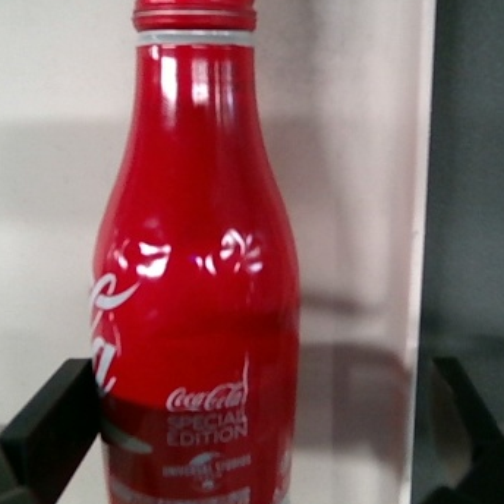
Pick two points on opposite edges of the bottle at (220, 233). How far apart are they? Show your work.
Actual size ≈ 4.4 cm
Edge pixels: (98, 233), (290, 233)
Size in pixels = 290 − 98 = 192 px
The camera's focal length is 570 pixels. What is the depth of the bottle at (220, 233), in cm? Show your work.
Distance = focal length × actual size / size in pixels = 570 × 4.4 / 192 = 13.1 cm
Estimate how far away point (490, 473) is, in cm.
8.9
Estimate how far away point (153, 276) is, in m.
0.120
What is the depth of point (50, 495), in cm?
11.3
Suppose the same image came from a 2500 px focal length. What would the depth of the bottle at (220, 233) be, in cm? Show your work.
Distance = focal length × actual size / size in pixels = 2500 × 4.4 / 192 = 57.3 cm
